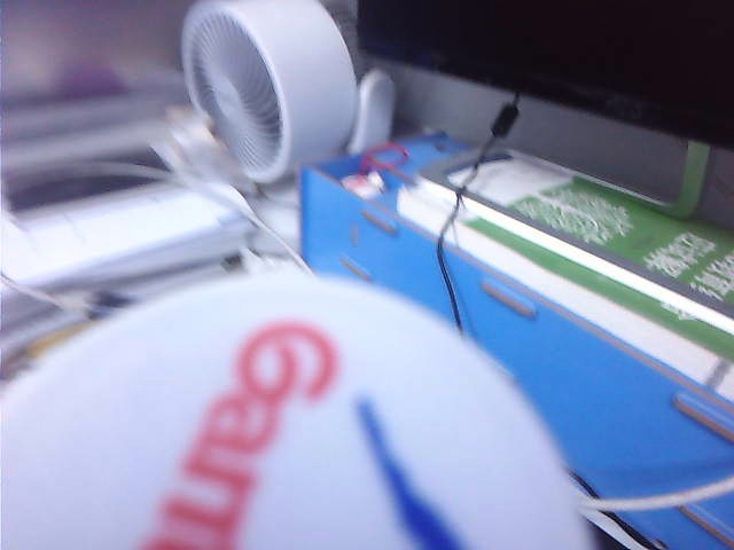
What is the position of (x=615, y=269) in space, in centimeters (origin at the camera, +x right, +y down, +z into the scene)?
(15.5, -0.2, 33.7)

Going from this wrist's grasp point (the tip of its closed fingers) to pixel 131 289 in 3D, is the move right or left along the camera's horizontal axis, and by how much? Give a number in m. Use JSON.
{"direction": "left", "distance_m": 0.244}

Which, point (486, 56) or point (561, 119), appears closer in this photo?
point (486, 56)

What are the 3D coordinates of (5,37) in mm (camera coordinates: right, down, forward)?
(-398, -256, 560)

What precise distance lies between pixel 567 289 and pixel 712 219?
0.567 feet

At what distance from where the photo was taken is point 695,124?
32.3 cm

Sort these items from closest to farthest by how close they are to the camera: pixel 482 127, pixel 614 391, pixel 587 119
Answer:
pixel 614 391 < pixel 587 119 < pixel 482 127

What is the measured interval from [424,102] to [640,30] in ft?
0.97

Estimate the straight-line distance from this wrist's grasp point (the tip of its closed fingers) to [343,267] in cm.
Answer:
39.5

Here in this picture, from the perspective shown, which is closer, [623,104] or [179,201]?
[623,104]

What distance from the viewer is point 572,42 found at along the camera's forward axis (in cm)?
36.0

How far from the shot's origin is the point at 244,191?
0.65 meters

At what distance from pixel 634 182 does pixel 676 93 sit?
0.13m

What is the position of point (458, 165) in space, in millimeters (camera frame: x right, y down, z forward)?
(76, -97, 468)

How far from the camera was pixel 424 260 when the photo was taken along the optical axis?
15.64 inches

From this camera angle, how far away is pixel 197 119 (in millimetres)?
626

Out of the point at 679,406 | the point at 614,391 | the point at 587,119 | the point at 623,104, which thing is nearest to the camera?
the point at 679,406

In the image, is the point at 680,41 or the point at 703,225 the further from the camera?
the point at 703,225

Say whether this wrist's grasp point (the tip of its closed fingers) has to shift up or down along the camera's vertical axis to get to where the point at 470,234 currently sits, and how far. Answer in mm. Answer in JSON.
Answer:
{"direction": "up", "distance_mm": 65}

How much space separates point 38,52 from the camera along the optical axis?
0.59 m

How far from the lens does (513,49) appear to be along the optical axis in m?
0.40

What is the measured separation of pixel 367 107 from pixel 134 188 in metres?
0.28

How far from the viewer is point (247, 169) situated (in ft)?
2.09

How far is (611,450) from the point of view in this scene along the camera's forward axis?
31.5 centimetres

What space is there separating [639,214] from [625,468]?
0.662ft

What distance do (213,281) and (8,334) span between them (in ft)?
0.67

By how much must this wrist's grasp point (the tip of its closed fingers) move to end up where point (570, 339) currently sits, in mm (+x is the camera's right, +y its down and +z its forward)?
(128, 3, 221)
